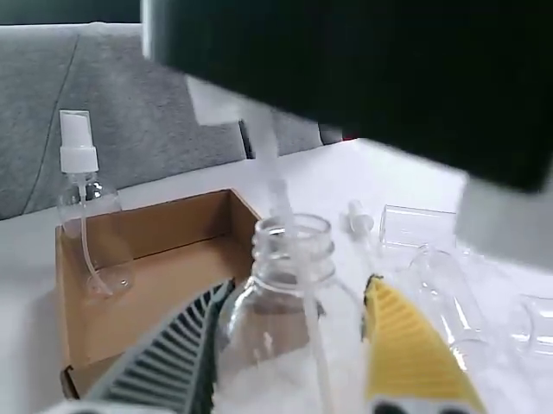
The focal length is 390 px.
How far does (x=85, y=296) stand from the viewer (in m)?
0.294

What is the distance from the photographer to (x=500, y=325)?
0.863 ft

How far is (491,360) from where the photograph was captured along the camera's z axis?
0.243 m

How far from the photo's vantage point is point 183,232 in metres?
0.350

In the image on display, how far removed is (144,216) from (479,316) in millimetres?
268

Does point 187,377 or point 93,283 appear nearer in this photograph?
point 187,377

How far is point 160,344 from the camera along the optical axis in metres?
0.087

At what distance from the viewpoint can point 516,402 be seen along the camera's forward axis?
0.222 meters

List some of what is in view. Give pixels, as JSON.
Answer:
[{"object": "clear open-necked bottle", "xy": [289, 320]}, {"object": "cardboard box", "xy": [174, 285]}]

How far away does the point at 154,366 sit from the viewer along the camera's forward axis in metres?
0.082

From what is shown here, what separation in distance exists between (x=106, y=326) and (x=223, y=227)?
0.131m

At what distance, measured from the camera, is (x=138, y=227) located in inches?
13.00

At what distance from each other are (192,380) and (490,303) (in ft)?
0.856

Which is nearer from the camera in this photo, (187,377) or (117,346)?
(187,377)

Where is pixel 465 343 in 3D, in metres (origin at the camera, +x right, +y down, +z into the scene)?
(0.121, 0.088, 0.253)

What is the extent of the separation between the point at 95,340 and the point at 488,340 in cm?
25.9

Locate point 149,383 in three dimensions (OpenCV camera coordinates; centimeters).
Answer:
(-2.5, 3.5, 7.8)

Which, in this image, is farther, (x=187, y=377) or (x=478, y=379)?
(x=478, y=379)
